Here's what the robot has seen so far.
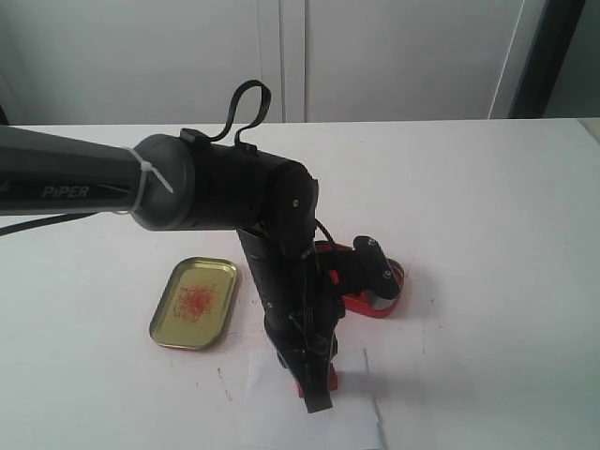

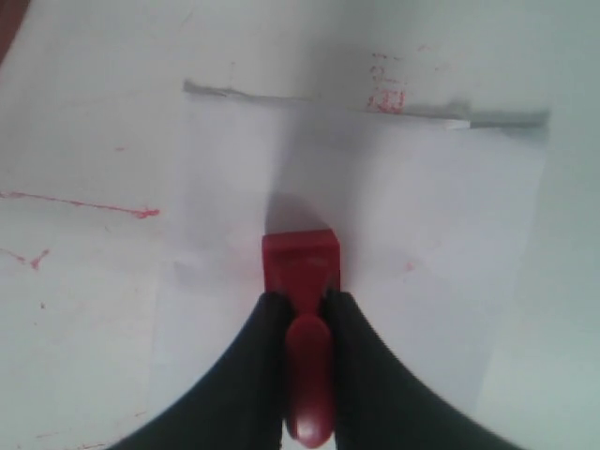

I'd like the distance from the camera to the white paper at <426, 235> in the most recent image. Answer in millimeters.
138
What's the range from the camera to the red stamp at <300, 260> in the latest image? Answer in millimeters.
121
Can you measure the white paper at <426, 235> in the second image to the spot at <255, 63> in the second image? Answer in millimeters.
70
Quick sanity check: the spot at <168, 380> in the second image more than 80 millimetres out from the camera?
yes
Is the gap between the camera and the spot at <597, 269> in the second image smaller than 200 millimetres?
yes
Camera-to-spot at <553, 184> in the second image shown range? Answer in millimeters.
139
